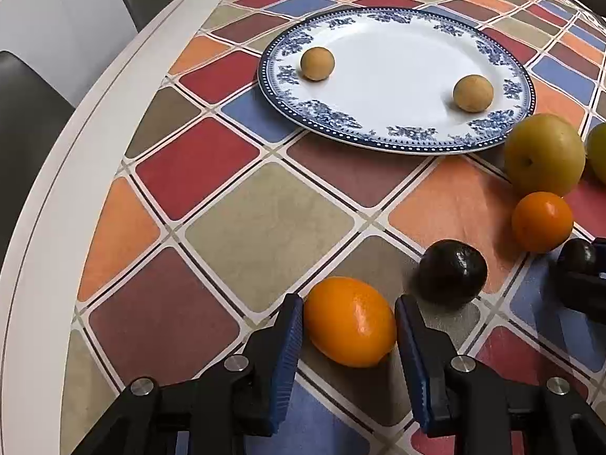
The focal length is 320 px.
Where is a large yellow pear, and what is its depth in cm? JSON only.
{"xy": [543, 155], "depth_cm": 14.0}
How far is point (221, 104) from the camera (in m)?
0.218
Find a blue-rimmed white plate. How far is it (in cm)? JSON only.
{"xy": [395, 21], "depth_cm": 27.6}
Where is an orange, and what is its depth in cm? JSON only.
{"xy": [351, 321], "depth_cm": 10.4}
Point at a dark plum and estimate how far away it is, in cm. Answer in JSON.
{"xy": [577, 256], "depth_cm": 12.8}
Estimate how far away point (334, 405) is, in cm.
11.6
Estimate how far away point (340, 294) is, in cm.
10.9
